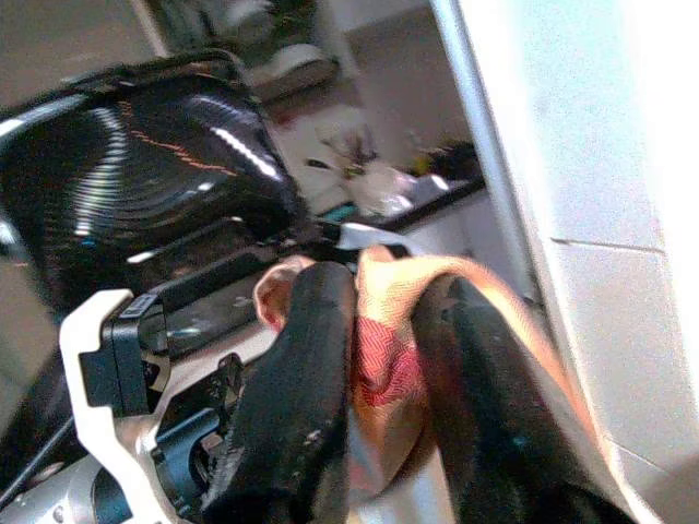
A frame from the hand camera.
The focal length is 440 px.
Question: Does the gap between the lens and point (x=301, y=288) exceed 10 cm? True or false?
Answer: False

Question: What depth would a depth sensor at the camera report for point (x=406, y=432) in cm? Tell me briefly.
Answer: Roughly 8.8 cm.

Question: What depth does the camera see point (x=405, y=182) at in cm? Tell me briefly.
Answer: The camera is 123.5 cm from point (x=405, y=182).

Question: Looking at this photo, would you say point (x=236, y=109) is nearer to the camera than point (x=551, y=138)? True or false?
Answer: False

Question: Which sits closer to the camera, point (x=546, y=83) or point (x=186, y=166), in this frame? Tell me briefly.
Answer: Point (x=546, y=83) is the nearer one.

